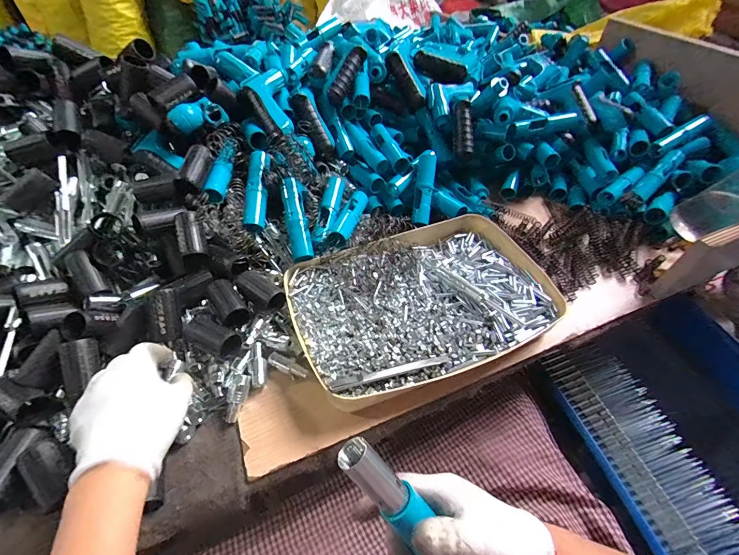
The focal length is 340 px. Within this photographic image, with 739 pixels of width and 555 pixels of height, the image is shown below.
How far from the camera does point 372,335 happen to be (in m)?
0.42

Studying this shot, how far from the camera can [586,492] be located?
450mm

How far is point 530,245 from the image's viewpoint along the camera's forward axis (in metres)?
0.56

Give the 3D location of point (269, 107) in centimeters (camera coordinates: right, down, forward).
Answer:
(-15.1, -25.5, 51.3)

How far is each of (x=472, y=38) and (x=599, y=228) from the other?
0.74m

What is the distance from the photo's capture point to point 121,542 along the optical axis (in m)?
0.24

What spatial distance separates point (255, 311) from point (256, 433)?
14.3 centimetres

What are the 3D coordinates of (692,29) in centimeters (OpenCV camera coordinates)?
(76.7, -58.9, 81.0)

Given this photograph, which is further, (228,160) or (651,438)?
(651,438)

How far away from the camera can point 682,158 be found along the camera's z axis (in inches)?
24.63

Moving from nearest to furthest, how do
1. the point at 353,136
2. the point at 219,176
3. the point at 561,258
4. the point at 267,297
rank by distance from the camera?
the point at 267,297
the point at 219,176
the point at 561,258
the point at 353,136

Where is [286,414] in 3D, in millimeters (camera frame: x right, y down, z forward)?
(-95, 157, 390)

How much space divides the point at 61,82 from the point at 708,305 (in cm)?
113.8

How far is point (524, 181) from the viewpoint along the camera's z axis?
25.96 inches

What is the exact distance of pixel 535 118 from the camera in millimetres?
624

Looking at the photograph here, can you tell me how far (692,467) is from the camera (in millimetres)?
549

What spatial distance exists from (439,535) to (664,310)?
2.040 feet

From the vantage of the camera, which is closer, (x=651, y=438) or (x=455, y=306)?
(x=455, y=306)

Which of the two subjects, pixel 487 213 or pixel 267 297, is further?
pixel 487 213

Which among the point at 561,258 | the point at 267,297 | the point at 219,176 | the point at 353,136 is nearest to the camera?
the point at 267,297

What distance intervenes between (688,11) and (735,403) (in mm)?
873

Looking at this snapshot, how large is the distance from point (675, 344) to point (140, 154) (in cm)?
93.6

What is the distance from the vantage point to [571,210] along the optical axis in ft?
2.04
